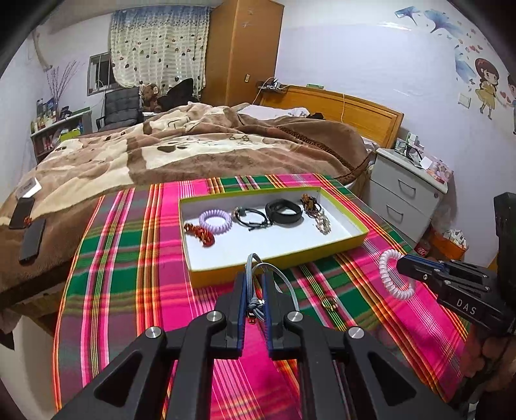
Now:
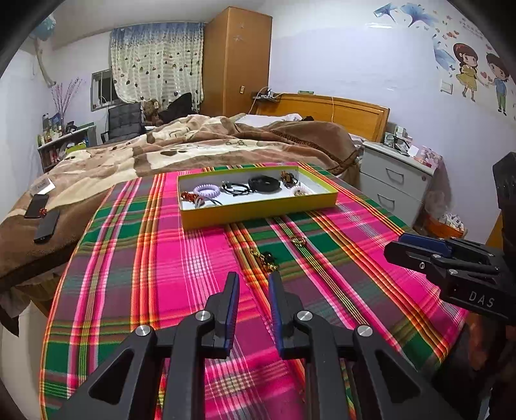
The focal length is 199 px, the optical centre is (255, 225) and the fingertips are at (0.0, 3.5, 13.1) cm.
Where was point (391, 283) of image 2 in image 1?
[412, 346]
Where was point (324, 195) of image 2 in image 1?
[356, 238]
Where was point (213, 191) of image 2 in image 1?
[223, 221]
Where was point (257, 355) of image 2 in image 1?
out of view
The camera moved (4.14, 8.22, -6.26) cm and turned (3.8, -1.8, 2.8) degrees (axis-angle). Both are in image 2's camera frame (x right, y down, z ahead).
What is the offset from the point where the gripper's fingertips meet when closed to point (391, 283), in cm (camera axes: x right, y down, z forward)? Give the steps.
Match in image 1: (412, 346)
Lens distortion: too large to triangulate
Depth ≈ 20.4 cm
Right of the camera ≈ 17.4 cm
Down from the camera ≈ 7.3 cm
From the fingertips = (right, down, depth) − fingertips = (17.4, 7.3, 20.4) − (0.0, 3.5, 13.1) = (17.4, 3.8, 7.3) cm
Between the fingers? no
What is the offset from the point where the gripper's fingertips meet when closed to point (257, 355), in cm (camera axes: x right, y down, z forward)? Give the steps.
Match in image 1: out of view, so can't triangulate
Depth ≈ 13.8 cm
Right of the camera ≈ 0.2 cm
Down from the camera ≈ 10.6 cm
From the fingertips = (right, down, depth) − fingertips = (0.2, 10.6, 13.8) − (0.0, 3.5, 13.1) = (0.2, 7.1, 0.7) cm
Between the fingers? no
